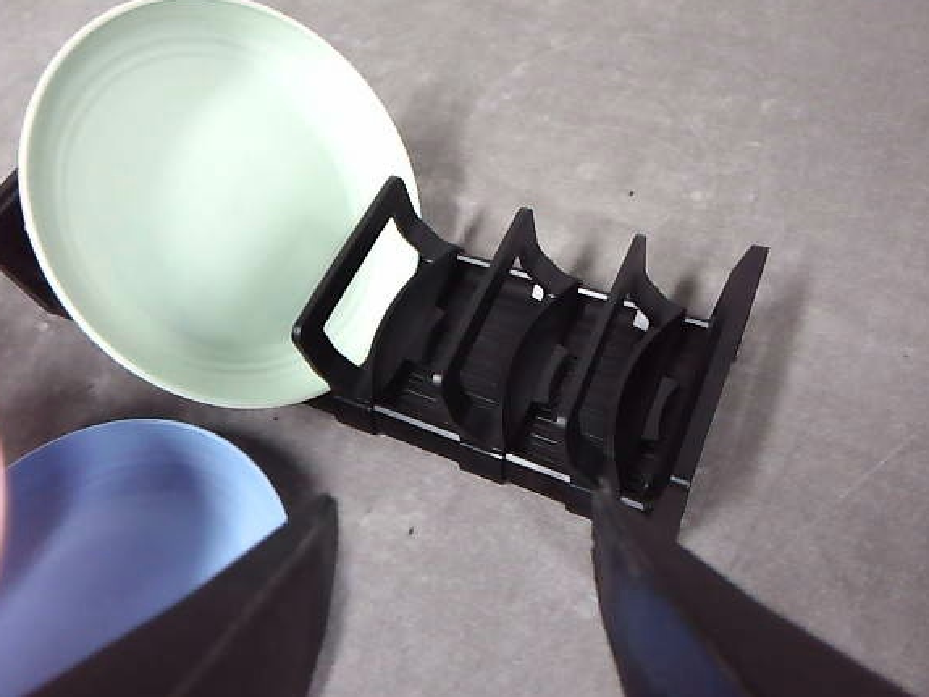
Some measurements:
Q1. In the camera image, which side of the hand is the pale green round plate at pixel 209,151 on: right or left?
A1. Left

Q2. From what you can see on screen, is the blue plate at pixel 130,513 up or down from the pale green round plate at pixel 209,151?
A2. Down

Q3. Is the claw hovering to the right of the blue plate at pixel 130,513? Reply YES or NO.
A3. YES

